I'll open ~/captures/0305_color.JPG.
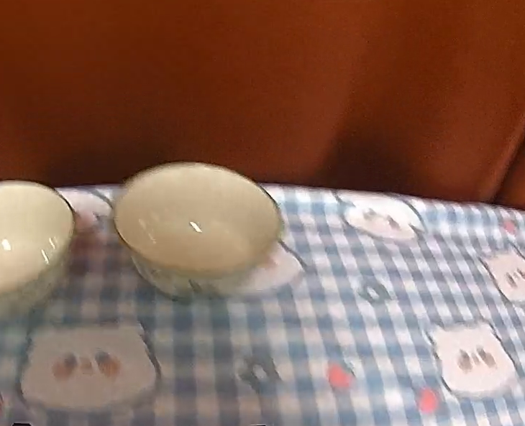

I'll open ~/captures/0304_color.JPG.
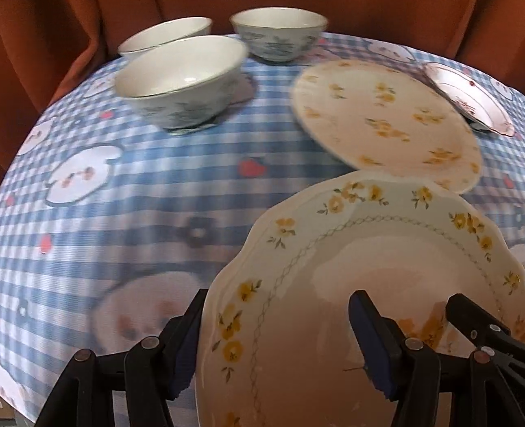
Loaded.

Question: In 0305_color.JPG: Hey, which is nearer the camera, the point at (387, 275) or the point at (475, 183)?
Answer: point at (387, 275)

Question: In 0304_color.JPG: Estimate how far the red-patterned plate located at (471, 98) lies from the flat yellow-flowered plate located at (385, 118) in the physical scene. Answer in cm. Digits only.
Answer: 25.2

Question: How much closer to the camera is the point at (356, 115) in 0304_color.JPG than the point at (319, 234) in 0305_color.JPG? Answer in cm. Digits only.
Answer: 21.4

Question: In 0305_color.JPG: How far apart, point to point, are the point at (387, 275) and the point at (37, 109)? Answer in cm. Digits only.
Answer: 36.7

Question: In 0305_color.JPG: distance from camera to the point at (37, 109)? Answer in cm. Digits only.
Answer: 37.1

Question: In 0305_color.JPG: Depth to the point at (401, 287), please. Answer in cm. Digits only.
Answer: 41.4

